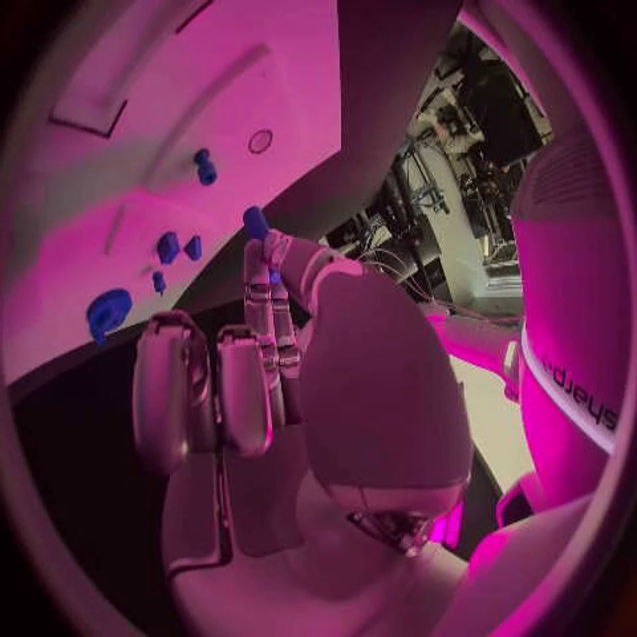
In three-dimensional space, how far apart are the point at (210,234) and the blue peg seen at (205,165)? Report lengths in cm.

~11.6 centimetres

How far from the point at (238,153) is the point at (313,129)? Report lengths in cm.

They're about 8.4 centimetres apart.

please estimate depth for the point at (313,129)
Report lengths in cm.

It's about 14.7 centimetres away.

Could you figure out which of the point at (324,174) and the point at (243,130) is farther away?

The point at (324,174) lies farther out.

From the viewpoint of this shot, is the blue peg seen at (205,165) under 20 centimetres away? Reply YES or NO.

YES

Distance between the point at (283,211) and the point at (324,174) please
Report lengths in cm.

That's roughly 8.6 centimetres.

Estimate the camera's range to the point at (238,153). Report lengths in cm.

Depth: 11.8 centimetres.

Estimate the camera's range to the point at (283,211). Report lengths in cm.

The depth is 28.4 centimetres.

